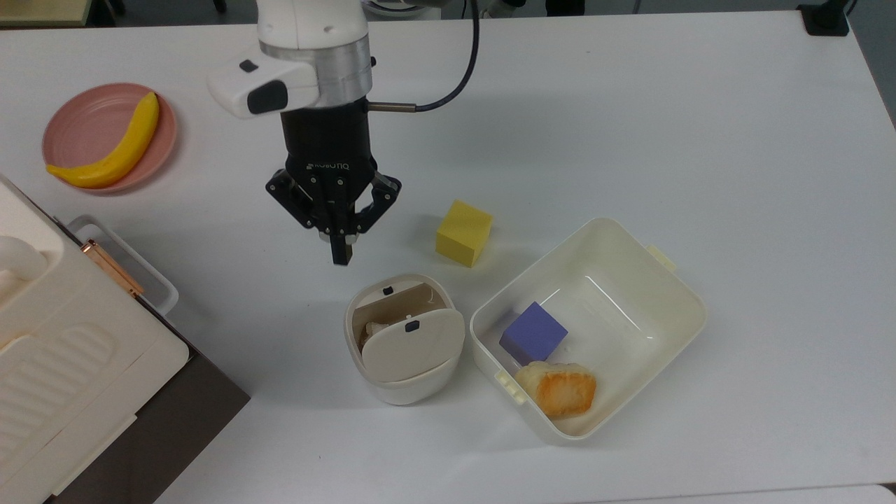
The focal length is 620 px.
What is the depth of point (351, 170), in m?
0.56
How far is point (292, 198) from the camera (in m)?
0.59
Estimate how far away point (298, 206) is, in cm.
59.6
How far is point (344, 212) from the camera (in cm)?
58.6
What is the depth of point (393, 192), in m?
0.57
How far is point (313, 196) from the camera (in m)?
0.58
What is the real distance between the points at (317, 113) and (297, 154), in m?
0.04
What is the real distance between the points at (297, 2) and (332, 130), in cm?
10.5
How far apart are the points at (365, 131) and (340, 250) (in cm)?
13.4
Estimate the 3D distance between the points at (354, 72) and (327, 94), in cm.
2.8
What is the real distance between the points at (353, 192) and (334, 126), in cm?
7.9
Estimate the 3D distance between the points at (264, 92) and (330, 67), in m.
0.05
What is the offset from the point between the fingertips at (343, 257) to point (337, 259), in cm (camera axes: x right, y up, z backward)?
-0.4, -0.1, 1.2
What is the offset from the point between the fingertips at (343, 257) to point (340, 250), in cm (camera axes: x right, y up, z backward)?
0.0, 0.7, 1.9
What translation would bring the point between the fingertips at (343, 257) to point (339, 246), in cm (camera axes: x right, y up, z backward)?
-0.1, 1.1, 2.0
